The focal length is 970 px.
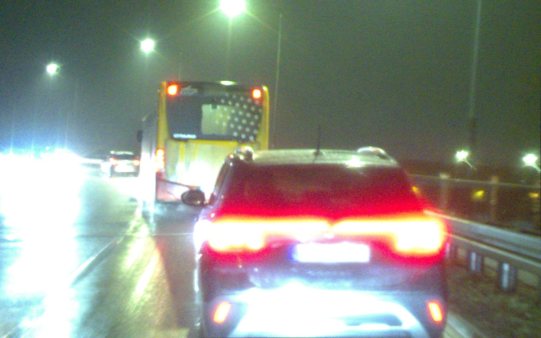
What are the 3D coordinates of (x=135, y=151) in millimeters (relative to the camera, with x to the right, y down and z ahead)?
(-7559, -823, 54878)

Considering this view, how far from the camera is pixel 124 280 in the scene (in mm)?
11293

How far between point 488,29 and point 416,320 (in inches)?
693

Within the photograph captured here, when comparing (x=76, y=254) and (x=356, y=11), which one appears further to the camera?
(x=76, y=254)

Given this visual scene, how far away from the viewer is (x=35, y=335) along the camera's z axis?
795 centimetres

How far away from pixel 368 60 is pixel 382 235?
105 cm

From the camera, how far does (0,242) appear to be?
51.2 ft

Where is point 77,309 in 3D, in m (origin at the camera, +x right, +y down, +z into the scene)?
(-1.84, 1.37, 9.27)

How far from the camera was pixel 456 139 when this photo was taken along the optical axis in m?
5.82

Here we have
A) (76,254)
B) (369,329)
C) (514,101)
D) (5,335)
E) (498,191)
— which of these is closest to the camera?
(369,329)

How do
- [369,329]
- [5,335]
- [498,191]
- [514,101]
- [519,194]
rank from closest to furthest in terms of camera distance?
[369,329], [5,335], [519,194], [498,191], [514,101]

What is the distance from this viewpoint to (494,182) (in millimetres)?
22588

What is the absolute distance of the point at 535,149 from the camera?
2113cm

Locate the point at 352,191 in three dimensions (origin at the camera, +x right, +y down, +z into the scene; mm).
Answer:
(507, 155, 5866)

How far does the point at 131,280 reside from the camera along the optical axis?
11237mm

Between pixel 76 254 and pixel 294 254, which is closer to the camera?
pixel 294 254

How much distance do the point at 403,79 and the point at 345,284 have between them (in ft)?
4.21

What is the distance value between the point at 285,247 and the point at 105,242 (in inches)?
406

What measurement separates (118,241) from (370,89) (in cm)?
1085

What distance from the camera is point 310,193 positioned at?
581 cm

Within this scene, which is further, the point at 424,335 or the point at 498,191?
the point at 498,191

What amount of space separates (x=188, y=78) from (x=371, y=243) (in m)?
15.4

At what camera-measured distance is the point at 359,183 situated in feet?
19.1
